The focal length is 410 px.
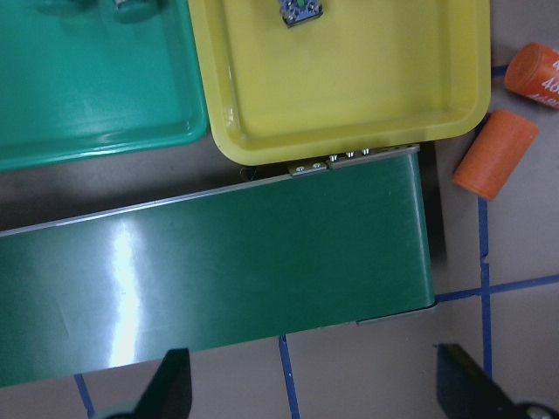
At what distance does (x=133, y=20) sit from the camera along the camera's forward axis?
38.2cm

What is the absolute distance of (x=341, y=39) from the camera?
15.45 inches

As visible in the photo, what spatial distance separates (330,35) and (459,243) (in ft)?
0.858

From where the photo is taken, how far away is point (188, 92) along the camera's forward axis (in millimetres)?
396

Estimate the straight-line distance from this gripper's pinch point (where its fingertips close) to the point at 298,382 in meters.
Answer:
0.362

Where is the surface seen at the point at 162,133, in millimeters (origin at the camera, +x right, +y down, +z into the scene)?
(-115, -73, 394)

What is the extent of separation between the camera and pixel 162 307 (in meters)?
0.383

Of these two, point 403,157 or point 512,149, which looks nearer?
point 403,157

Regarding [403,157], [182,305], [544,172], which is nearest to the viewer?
[403,157]

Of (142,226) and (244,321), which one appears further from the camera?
(244,321)

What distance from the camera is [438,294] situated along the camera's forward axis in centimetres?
46.5

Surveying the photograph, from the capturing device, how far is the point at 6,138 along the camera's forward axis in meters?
0.405

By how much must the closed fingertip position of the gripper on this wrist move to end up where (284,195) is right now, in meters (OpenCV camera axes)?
(-0.009, -0.070, 0.199)

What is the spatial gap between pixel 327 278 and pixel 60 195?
0.941 ft

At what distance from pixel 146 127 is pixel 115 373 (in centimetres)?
29.2

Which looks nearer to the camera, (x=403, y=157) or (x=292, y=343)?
(x=403, y=157)

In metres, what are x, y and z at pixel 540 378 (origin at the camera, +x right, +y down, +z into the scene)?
(0.321, 0.210, 0.500)

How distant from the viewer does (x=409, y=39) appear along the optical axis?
1.294 feet

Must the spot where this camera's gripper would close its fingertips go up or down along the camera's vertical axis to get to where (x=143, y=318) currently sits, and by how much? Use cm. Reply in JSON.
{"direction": "down", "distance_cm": 4.5}

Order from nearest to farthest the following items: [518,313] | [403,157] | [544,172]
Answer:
[403,157] → [544,172] → [518,313]

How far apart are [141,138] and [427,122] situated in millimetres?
277

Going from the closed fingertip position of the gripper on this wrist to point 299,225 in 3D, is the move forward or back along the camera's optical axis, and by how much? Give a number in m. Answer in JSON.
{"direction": "forward", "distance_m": 0.206}

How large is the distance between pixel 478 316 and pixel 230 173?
33.1 cm

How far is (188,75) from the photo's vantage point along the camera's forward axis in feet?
1.268

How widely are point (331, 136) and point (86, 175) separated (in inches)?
9.98

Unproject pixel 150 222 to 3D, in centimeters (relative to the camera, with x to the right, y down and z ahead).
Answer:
(-11.6, 1.1, 36.2)

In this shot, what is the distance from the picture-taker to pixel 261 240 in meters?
0.369
